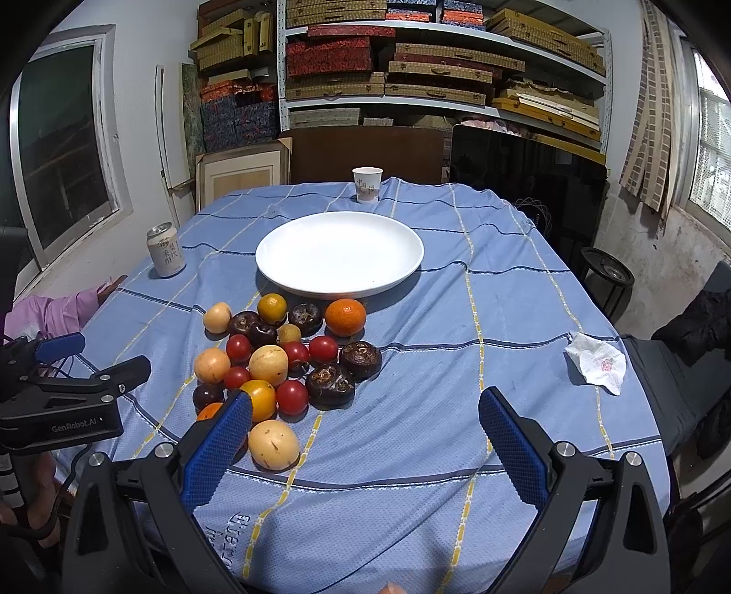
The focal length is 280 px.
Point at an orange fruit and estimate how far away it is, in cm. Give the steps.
Position in the image: (343, 314)
Opposite edges: (325, 317), (365, 317)
Apparent size = 365 - 325 = 40 px
True size ≈ 4.4 cm
Depth = focal length * true size / apparent size = 280 * 4.4 / 40 = 30.8 cm
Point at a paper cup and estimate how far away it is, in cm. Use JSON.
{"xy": [366, 178], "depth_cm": 61.7}
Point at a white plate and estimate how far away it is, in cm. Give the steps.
Position in the image: (328, 254)
Opposite edges: (256, 261), (423, 249)
Apparent size = sqrt((423 - 256)^2 + (261 - 249)^2) = 167 px
True size ≈ 25.3 cm
Depth = focal length * true size / apparent size = 280 * 25.3 / 167 = 42.4 cm
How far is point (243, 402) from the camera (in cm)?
10.2
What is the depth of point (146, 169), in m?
1.037
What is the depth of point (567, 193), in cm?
119.6
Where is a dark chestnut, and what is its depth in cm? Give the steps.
Position in the image: (331, 384)
Opposite edges: (306, 387), (354, 383)
Apparent size = sqrt((354 - 306)^2 + (387 - 383)^2) = 48 px
True size ≈ 4.5 cm
Depth = focal length * true size / apparent size = 280 * 4.5 / 48 = 26.2 cm
